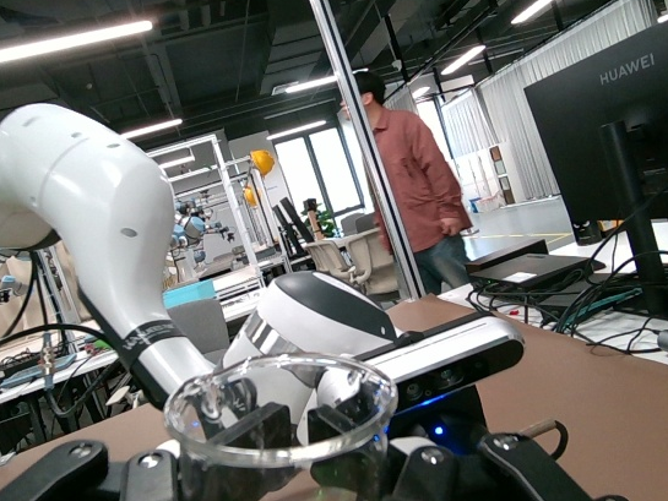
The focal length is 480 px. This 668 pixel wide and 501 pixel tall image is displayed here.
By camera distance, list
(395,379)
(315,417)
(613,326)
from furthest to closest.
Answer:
(613,326), (395,379), (315,417)

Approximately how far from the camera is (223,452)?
0.330ft

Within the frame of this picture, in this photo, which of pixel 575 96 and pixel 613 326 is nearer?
pixel 613 326

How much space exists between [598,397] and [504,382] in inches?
5.45

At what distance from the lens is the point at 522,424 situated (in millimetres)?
597

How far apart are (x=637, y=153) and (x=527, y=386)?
45.9cm

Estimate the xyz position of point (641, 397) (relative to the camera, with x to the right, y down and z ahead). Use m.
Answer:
(0.370, 0.177, 0.570)

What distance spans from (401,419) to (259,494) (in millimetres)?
140

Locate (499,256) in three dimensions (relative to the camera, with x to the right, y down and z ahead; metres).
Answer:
(0.460, 0.017, 1.318)

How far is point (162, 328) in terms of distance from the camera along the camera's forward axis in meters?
0.420

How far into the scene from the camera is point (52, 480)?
93mm

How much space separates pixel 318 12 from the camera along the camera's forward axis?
128.2 cm

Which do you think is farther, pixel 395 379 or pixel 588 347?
pixel 588 347

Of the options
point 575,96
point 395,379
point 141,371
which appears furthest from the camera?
point 575,96

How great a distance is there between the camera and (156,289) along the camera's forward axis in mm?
440

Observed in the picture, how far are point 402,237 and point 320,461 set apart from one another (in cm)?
127.1

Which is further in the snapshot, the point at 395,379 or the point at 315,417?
the point at 395,379

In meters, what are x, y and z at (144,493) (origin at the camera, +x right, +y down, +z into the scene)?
(-0.040, 0.051, 0.101)

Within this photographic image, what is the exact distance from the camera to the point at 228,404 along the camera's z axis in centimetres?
13.2

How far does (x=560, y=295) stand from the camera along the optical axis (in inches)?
37.15

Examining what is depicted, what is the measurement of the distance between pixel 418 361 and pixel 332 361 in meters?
0.102

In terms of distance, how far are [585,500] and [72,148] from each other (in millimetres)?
475

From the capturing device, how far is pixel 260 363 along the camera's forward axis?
14.3cm
